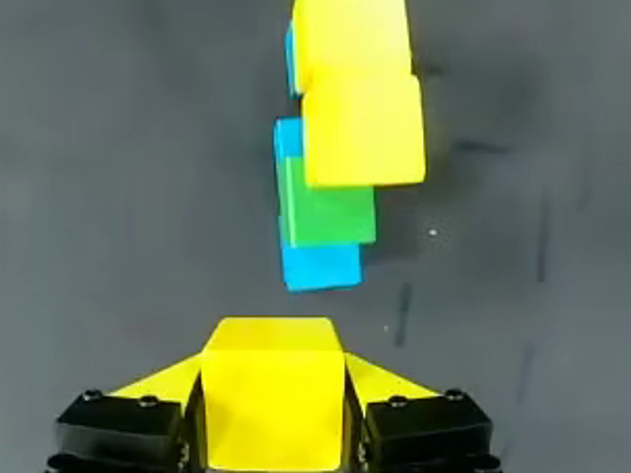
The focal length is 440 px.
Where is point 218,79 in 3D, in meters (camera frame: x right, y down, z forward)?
(-0.045, -0.073, 0.192)

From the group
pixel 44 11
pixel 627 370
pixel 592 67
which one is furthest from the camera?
pixel 627 370

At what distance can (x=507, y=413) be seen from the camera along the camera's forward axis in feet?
0.751

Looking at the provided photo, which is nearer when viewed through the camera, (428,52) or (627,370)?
(428,52)

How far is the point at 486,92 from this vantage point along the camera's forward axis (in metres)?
0.209

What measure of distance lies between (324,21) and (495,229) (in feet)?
0.492

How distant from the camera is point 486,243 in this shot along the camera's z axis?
0.216m

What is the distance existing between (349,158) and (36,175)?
163 millimetres

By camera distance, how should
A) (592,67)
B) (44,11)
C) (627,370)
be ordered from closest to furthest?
(44,11) < (592,67) < (627,370)

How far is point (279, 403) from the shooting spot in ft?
0.298

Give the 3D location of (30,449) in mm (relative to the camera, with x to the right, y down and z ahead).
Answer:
(-164, 130, 196)

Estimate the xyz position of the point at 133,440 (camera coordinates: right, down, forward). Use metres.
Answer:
(-0.029, 0.034, 0.062)

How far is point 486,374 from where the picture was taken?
0.224 m

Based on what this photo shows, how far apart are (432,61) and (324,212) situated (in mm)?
114

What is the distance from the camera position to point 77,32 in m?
0.180

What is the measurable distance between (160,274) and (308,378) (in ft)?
0.419

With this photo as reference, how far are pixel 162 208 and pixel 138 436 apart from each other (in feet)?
0.479

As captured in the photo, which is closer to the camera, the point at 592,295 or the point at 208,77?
the point at 208,77

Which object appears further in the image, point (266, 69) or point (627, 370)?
point (627, 370)

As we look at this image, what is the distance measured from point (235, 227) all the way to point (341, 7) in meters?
0.116

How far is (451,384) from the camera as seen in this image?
0.221m

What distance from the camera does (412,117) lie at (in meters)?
0.115

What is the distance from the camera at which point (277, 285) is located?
0.670 feet
